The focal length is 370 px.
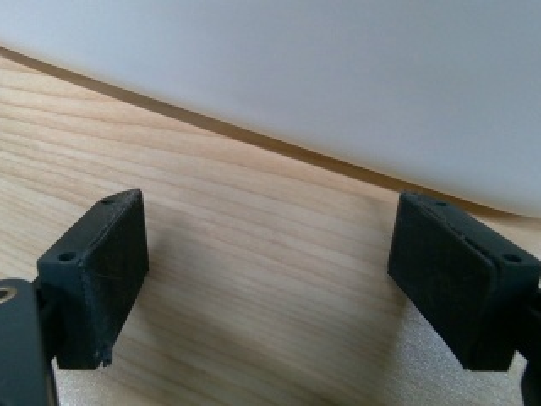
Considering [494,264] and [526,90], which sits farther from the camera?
[526,90]

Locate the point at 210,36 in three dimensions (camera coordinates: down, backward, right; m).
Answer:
(-0.045, -0.099, -0.016)

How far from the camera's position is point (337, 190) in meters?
0.119

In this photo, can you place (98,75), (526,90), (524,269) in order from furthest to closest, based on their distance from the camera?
1. (98,75)
2. (526,90)
3. (524,269)

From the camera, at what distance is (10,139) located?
0.387 feet

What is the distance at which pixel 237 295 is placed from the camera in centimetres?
10.0

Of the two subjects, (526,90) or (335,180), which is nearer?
(526,90)

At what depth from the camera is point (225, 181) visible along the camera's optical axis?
11.7cm

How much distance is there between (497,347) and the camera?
68mm

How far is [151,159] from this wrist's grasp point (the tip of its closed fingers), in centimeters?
4.4

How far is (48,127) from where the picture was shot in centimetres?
12.1

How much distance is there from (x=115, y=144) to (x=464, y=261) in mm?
105

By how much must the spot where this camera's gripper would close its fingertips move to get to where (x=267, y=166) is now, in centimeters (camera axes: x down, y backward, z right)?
(-1.8, -0.8, 0.0)

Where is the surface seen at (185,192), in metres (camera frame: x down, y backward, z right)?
(-0.003, -0.114, -0.027)

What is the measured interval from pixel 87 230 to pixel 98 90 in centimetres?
8.7

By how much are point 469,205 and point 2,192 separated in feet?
0.461

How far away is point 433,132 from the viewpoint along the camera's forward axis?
0.333 ft

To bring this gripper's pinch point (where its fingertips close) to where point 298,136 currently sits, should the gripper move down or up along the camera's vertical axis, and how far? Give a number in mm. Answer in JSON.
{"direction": "up", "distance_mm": 26}

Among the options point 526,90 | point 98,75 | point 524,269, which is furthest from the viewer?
point 98,75

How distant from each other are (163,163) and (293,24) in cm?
5.8

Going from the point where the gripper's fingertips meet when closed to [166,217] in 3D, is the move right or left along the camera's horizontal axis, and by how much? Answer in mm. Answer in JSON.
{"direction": "left", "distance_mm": 31}

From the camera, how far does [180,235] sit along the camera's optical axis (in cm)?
10.7

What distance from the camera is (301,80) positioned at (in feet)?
0.331

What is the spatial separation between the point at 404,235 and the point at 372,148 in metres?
0.029

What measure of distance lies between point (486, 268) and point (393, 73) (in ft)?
0.175

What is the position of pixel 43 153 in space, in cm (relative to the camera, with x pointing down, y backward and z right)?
(-1.7, -11.6, -7.6)

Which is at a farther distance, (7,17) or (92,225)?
(7,17)
